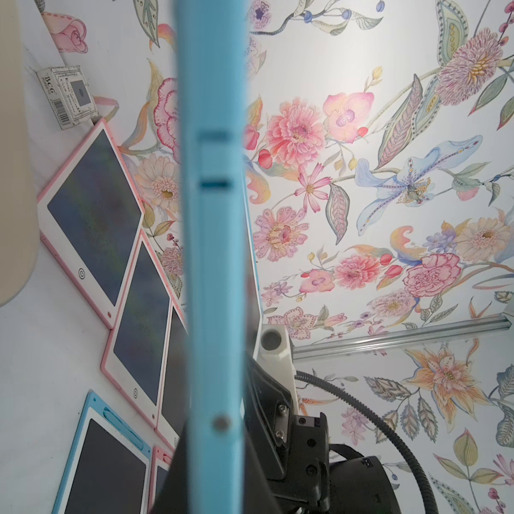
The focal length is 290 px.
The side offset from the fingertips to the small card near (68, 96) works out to 0.19 m to the left.
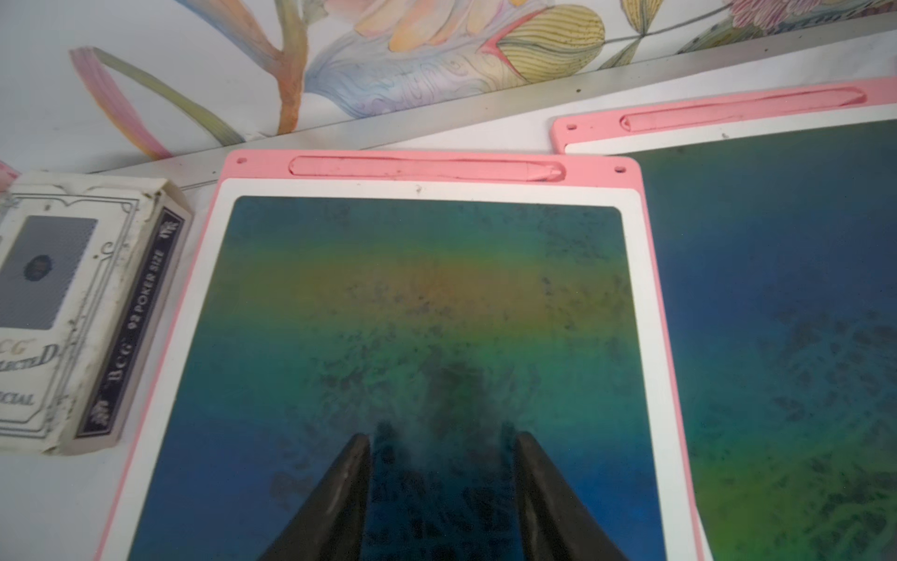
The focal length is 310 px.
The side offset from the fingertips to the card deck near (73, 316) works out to 0.14 m to the left.
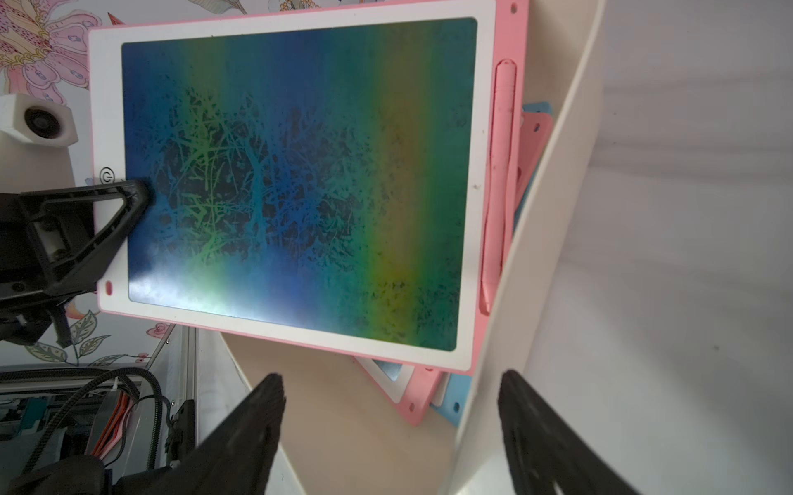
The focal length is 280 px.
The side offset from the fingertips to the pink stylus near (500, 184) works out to 0.05 m to the right.
